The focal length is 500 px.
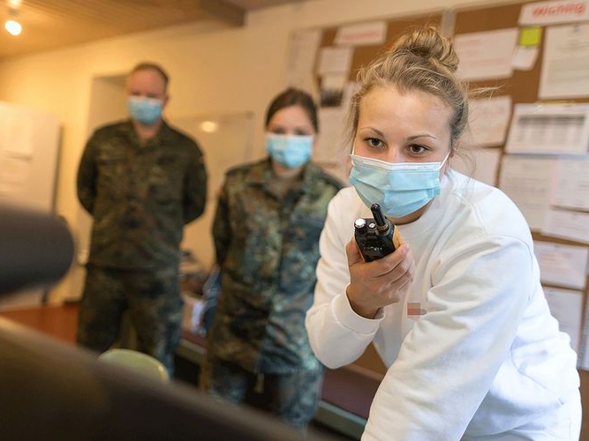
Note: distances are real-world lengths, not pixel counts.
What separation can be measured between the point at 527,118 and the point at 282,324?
56.6 inches

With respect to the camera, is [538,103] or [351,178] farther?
[538,103]

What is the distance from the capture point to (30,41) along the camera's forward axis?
1.91 meters

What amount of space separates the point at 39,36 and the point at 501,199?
201cm

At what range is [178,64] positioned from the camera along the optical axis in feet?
12.4

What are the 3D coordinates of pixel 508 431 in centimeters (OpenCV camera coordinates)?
(36, 36, 85)

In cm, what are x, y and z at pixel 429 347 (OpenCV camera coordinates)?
(20, 19, 73)

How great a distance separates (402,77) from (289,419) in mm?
1296

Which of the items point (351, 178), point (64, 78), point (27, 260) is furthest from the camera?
point (64, 78)

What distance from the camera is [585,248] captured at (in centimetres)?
203

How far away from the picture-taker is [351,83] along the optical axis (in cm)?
281

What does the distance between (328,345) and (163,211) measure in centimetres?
146

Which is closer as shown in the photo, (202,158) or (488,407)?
(488,407)

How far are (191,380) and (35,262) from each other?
2813 millimetres

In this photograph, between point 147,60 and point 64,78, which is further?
point 147,60

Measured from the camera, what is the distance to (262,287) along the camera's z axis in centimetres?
175

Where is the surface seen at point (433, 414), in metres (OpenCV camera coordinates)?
(0.19, 0.27, 0.70)

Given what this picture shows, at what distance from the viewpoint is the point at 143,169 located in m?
2.19

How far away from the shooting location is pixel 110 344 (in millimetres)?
2183

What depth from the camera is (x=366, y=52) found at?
2767mm

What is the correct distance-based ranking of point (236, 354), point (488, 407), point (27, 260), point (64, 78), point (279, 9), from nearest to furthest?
point (27, 260)
point (488, 407)
point (236, 354)
point (64, 78)
point (279, 9)

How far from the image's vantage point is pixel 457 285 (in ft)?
2.46

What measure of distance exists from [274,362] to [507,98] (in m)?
1.59
